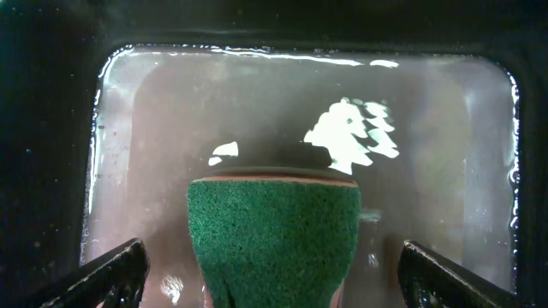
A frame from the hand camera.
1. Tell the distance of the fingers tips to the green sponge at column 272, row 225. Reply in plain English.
The straight-line distance between the gripper tips and the green sponge at column 272, row 225 is 18 mm.
